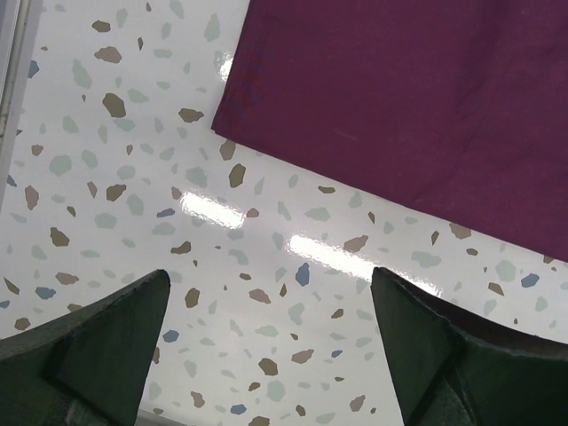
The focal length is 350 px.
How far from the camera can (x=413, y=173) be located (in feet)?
0.92

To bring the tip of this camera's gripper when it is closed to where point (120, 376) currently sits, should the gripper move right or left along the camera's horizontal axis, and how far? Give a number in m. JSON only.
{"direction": "left", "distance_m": 0.043}

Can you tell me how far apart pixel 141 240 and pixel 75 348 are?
0.23m

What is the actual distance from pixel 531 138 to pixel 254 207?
0.23 meters

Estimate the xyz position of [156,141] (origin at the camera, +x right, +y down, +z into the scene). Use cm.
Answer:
(-10.9, -6.1, 28.1)

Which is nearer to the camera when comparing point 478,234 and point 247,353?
point 478,234

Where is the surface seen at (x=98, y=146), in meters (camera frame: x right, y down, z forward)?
(-0.157, -0.057, 0.283)

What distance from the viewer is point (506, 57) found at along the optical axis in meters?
0.26

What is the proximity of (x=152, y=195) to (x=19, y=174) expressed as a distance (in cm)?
11.4

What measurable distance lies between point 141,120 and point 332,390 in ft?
0.98

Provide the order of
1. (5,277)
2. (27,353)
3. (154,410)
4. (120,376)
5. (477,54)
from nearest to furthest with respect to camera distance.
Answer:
(27,353) → (120,376) → (477,54) → (5,277) → (154,410)

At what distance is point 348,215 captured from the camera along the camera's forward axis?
0.29m

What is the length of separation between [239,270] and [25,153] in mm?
204

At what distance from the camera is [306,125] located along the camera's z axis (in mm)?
273

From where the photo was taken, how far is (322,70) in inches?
10.35

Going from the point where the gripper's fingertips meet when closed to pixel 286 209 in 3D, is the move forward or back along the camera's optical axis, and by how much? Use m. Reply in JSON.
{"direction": "forward", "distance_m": 0.143}

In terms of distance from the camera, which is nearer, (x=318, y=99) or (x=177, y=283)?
(x=318, y=99)

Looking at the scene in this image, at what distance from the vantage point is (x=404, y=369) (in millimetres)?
110

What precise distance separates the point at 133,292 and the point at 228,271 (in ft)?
0.63

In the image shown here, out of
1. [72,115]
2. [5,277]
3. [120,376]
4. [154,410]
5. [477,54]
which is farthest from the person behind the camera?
[154,410]

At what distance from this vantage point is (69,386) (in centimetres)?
7.8

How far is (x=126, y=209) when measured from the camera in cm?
29.5

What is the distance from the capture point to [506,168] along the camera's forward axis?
0.28 meters

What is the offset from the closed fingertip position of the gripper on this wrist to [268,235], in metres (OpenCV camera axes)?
(-0.010, -0.008, 0.149)

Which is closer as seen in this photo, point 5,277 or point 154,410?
point 5,277

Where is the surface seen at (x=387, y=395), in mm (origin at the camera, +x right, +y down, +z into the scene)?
(94, 173, 330)

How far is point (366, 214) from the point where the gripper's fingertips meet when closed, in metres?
0.16
